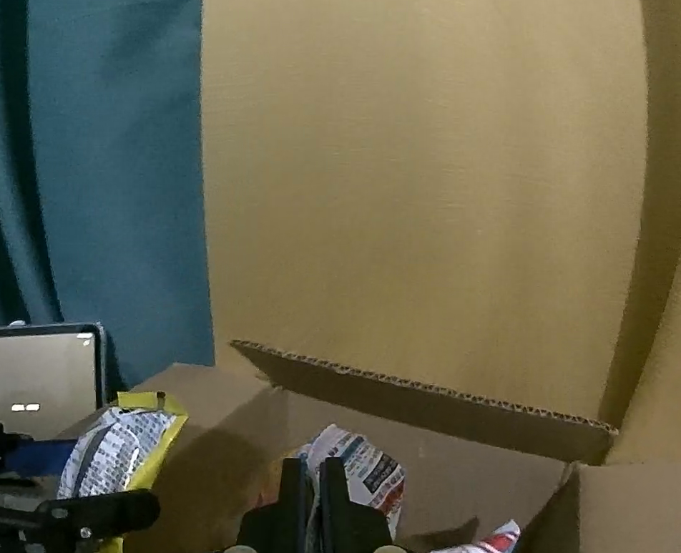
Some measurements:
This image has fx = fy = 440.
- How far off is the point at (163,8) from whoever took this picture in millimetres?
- 331mm.
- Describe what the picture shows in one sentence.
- Black gripper fingers reach over an open cardboard box holding printed packets, with another packet by a gripper on the left, a tablet-like device behind it, and teal and tan curtains in the background.
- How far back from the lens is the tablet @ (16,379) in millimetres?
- 372mm.
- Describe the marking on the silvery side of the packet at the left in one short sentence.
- It is covered in small dark printed text.
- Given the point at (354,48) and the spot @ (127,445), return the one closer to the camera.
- The spot @ (127,445).
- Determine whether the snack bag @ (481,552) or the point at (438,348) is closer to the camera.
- The snack bag @ (481,552).
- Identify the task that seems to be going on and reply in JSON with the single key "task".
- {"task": "handling packets in a cardboard box with grippers"}
